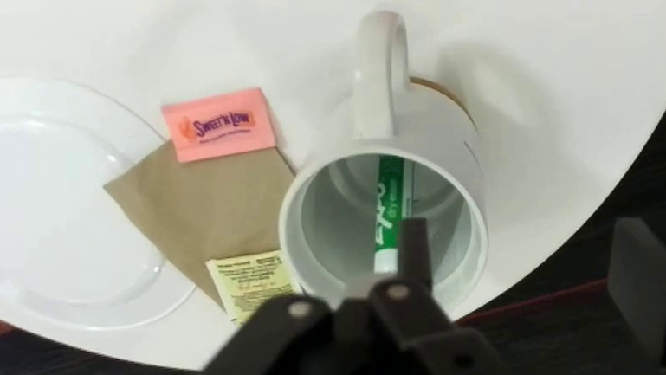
The spot at (126,113) — depth in meters? A rough figure will do.
0.39 meters
The spot at (590,366) — depth in meters? A rough figure will do.
1.29 meters
The marker near (390,203) — depth in meters? A rough figure will do.
0.30 meters
The spot at (663,206) — depth in meters? A rough figure will do.
1.10 meters
The spot at (547,206) — depth in meters? A rough figure will do.
0.37 meters
The spot at (327,67) — depth in meters? A rough figure will do.
0.35 meters
What is the distance between the camera and the spot at (617,11) in meters? A rough figure will do.
0.31 meters
How far does the camera sit from the spot at (136,254) in meters? A rough figure will do.
0.43 meters
